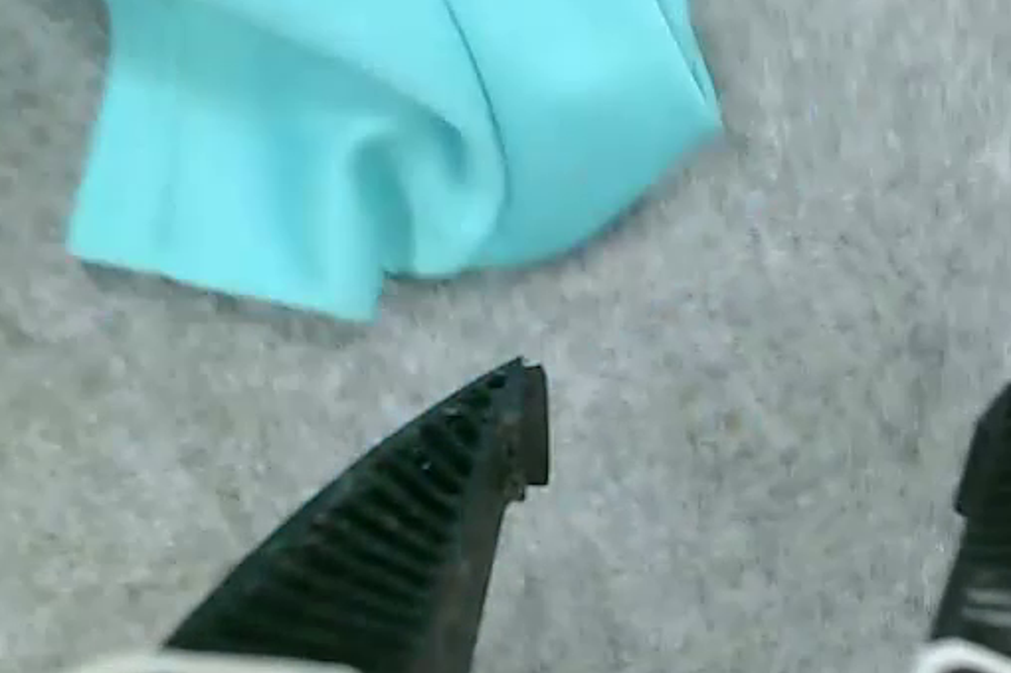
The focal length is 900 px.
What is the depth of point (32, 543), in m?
0.202
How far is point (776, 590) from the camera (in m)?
0.268
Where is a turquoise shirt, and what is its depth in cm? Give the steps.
Location: (382, 42)
Opposite edges: (109, 61), (703, 61)
Size in the image = 703 - 109 = 594 px
True size: about 13.1 cm
Distance = focal length * true size / size in the image = 900 * 13.1 / 594 = 19.8 cm
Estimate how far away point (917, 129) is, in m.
0.247
